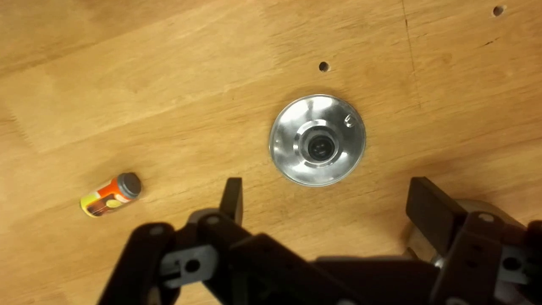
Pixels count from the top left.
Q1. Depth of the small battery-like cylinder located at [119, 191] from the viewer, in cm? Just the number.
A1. 30.8

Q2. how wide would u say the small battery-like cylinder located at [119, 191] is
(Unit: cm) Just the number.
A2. 2.7

